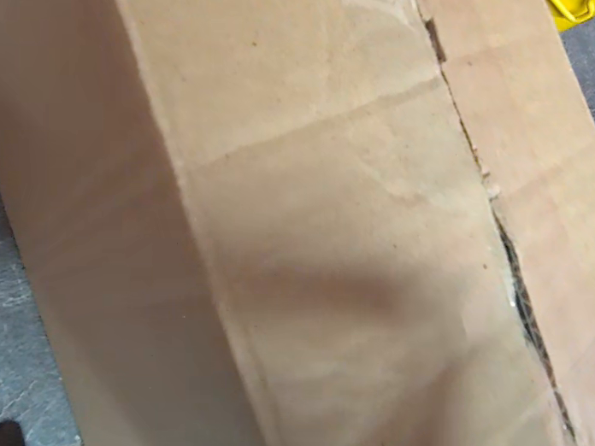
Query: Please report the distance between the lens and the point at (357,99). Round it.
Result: Along the camera's viewing axis, the point at (357,99) is 5 inches out.
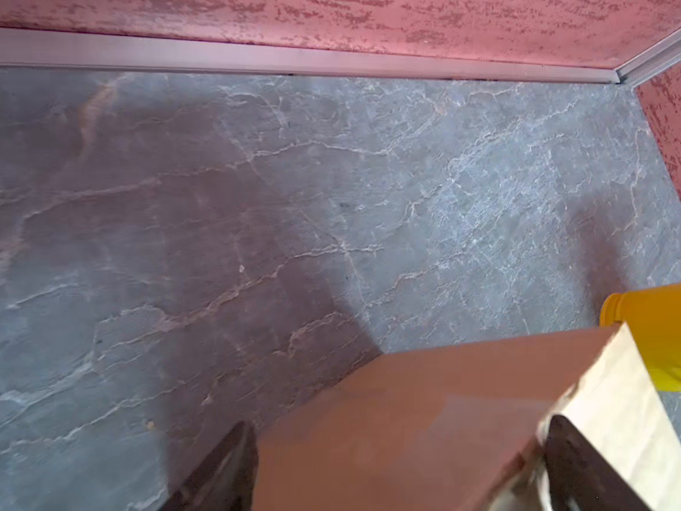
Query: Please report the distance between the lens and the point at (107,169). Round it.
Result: Along the camera's viewing axis, the point at (107,169) is 9 inches out.
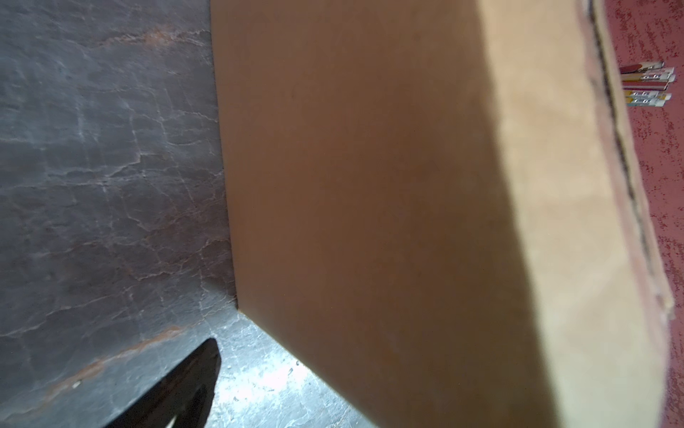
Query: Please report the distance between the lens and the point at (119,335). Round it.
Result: Along the camera's viewing axis, the point at (119,335) is 5 inches out.
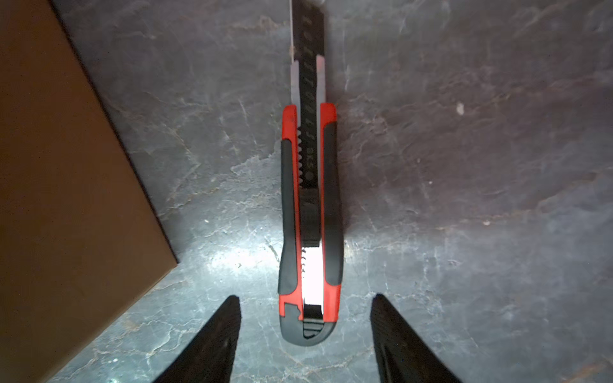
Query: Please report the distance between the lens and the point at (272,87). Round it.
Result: Along the camera's viewing axis, the point at (272,87) is 5 inches out.
